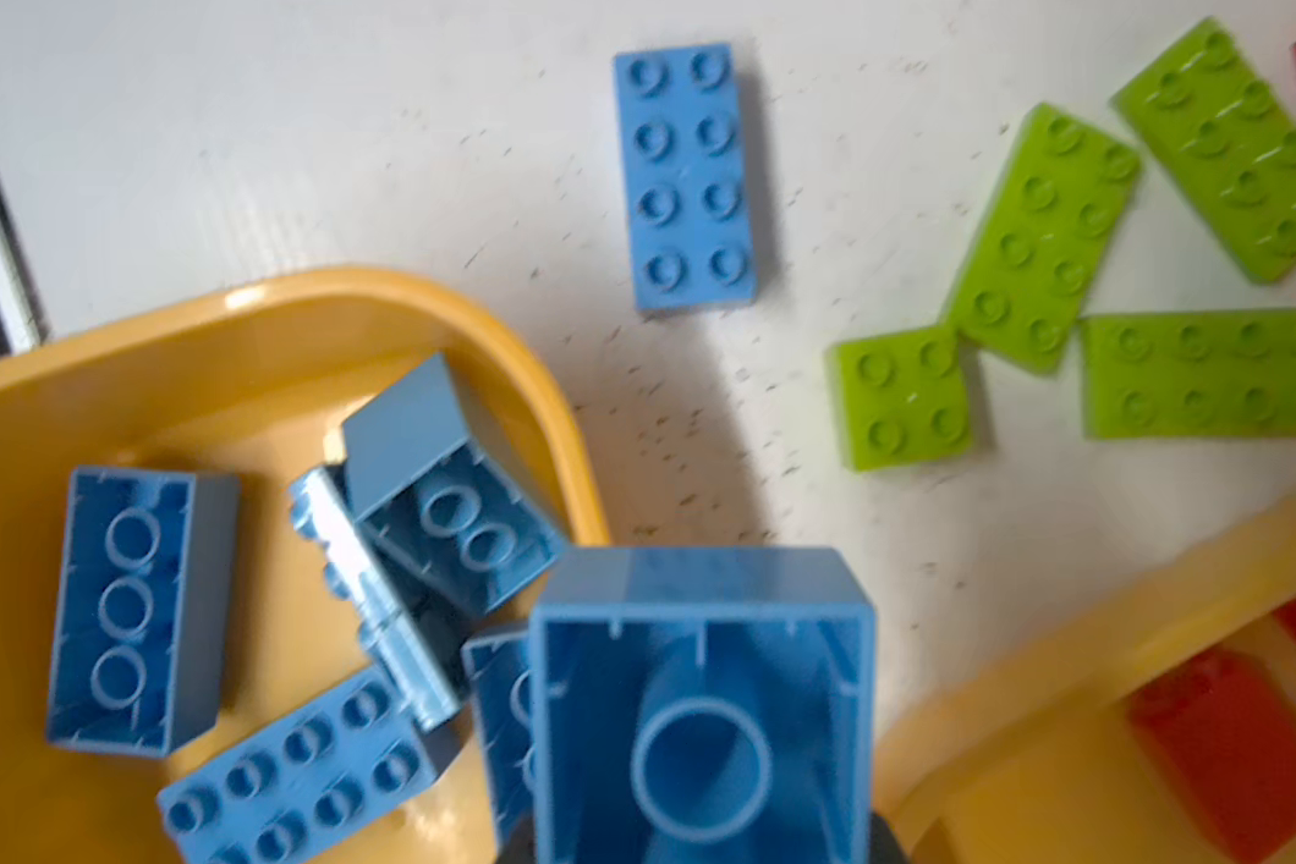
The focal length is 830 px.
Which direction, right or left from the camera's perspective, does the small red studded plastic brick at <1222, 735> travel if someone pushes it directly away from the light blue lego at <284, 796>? right
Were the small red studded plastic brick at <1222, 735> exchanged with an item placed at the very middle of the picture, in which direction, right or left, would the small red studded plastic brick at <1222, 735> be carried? left
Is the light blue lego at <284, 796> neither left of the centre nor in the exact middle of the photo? no
